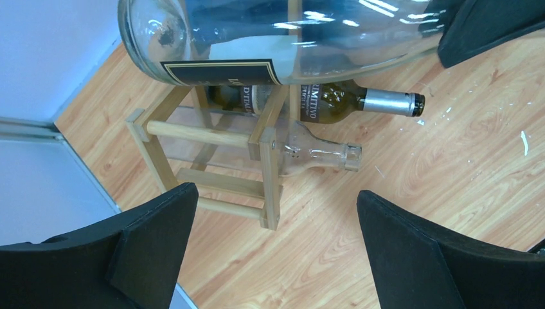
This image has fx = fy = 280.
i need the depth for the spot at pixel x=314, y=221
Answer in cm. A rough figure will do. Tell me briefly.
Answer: From the viewpoint of this photo, the spot at pixel x=314, y=221 is 44 centimetres away.
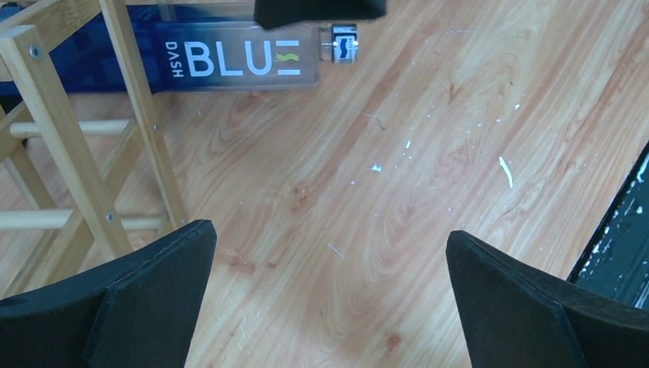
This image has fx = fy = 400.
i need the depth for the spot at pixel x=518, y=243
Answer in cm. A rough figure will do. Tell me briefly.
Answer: From the viewpoint of this photo, the spot at pixel x=518, y=243 is 41 centimetres away.
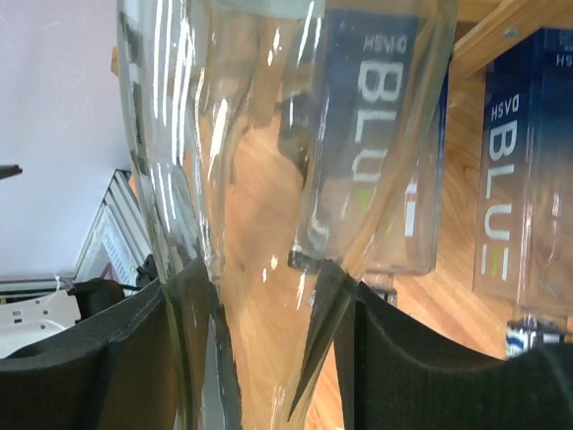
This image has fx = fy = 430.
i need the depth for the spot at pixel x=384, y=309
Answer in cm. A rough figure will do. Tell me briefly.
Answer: From the viewpoint of this photo, the spot at pixel x=384, y=309 is 10 centimetres away.
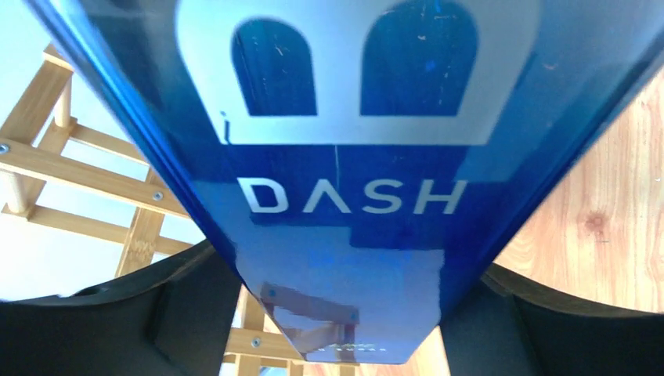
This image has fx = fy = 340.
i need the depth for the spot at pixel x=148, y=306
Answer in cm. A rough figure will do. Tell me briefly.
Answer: From the viewpoint of this photo, the spot at pixel x=148, y=306 is 7 centimetres away.
